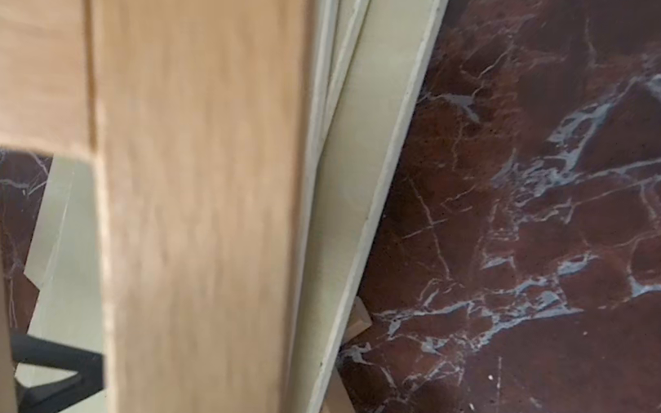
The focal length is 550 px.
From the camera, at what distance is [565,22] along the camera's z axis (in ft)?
1.145

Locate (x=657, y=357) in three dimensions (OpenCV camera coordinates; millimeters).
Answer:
(144, 66, 301)

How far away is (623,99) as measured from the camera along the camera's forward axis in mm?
328

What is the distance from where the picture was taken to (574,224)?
1.077 ft

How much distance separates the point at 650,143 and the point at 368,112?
13.3 cm

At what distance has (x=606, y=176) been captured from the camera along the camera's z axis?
0.325m

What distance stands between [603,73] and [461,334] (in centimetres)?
14.8

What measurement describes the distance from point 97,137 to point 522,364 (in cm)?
31.6

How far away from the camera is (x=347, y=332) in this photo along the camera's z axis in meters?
0.376

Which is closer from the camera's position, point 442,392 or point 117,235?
point 117,235

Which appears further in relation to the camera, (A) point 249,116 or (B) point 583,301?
(B) point 583,301

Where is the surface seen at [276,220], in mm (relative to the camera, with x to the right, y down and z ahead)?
(-6, 1, 52)

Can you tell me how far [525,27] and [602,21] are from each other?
0.037 meters

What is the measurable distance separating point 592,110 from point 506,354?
0.420 ft

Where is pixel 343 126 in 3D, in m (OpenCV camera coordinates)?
(0.004, -0.042, 0.330)

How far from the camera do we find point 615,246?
317mm

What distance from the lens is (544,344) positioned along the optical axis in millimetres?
324

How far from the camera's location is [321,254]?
12.70 inches

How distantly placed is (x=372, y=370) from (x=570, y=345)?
0.110m

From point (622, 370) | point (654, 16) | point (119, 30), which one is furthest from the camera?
point (654, 16)

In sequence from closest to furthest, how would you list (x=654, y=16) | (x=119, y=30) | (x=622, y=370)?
(x=119, y=30) < (x=622, y=370) < (x=654, y=16)

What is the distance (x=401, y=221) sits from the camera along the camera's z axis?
37.6cm

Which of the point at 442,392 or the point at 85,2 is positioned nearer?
the point at 85,2
